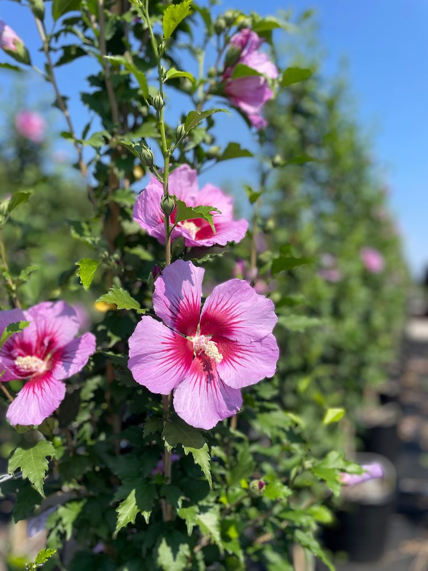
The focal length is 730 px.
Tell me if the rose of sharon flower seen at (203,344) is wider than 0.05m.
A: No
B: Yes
B
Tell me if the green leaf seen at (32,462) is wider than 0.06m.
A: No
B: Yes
A
